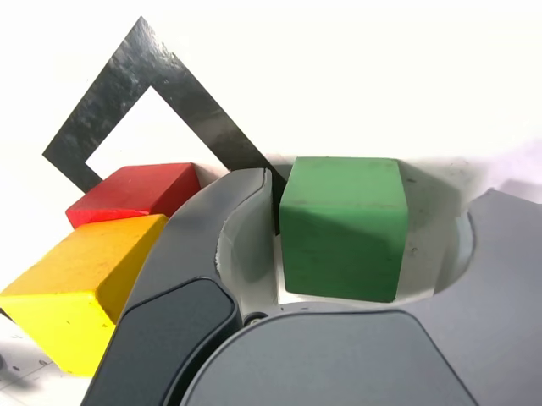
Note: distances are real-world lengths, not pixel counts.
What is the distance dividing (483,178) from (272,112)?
85 millimetres

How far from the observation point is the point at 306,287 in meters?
0.12

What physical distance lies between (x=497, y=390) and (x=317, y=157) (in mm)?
100

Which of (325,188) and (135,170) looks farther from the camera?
(135,170)

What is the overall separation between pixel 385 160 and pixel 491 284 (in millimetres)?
72

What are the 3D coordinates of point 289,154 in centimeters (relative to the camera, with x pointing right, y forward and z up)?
(0.9, 13.8, 2.1)

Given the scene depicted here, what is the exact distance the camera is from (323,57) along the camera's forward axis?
4.54 inches

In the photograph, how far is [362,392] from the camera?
4.8 centimetres

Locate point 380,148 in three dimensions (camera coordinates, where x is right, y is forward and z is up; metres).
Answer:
(0.043, 0.128, 0.021)

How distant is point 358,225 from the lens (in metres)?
0.10

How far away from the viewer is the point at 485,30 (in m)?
0.10

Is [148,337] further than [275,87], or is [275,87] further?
[275,87]

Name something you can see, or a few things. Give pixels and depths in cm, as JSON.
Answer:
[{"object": "green cube", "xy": [343, 227], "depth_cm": 10.6}, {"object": "red cube", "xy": [135, 189], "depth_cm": 13.5}, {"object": "yellow cube", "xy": [76, 282], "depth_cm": 9.2}]

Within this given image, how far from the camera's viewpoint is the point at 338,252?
4.35 inches

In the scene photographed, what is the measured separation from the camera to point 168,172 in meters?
0.15

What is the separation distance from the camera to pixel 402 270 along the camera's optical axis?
0.16 m

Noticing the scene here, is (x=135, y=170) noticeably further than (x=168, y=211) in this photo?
Yes
